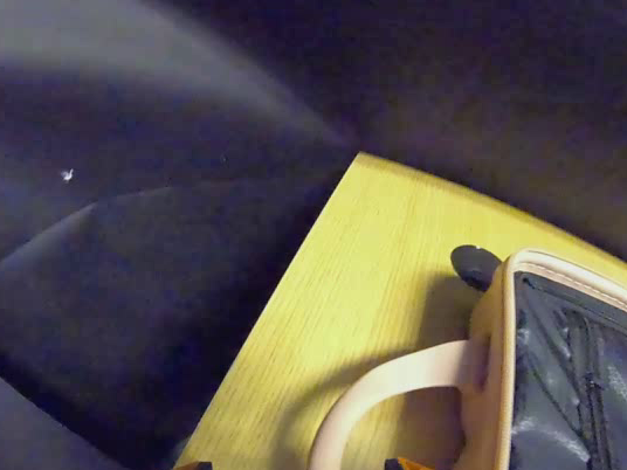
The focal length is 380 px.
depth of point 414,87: 12.1 in
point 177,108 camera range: 13.4 in
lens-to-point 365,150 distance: 16.9 in
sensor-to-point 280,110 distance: 14.6 in
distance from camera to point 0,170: 10.7 in
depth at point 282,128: 15.3 in
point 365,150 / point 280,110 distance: 4.5 in
